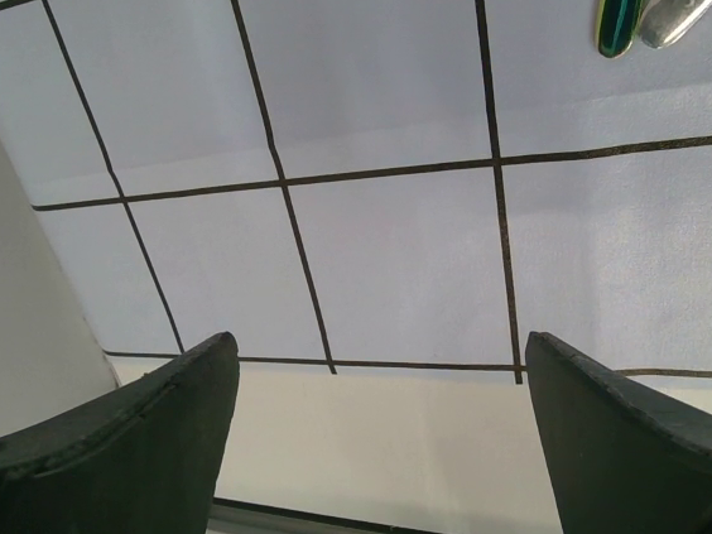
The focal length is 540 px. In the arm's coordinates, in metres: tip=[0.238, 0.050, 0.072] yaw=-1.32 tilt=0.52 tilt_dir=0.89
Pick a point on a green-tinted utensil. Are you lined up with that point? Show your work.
Green-tinted utensil: at (614, 14)
Going straight down, the gripper lands at: (438, 253)
Gap right in the picture ≈ 0.048 m
Gap up in the picture ≈ 0.080 m
Picture right, in the arm's axes = (cos(yaw), sin(yaw)) = (cos(-1.32), sin(-1.32)) = (0.248, -0.969)
Picture up, in the arm's axes = (-sin(yaw), cos(yaw)) = (0.969, 0.248)
Move = gap right × picture right + gap up × picture up = 0.048 × (0.248, -0.969) + 0.080 × (0.969, 0.248) = (0.089, -0.027) m
New position = tip + move = (0.238, 0.050) + (0.089, -0.027) = (0.327, 0.023) m
Distance to move = √(0.089² + (-0.027)²) = 0.093 m
Lined up (within 0.02 m)? 0.093 ≥ 0.02, so no
